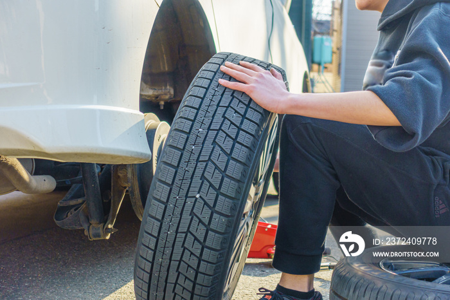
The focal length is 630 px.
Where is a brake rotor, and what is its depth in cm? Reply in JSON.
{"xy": [146, 167], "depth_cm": 170.3}
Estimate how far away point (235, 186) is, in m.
1.41
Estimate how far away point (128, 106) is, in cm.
152.1
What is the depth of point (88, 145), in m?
1.42
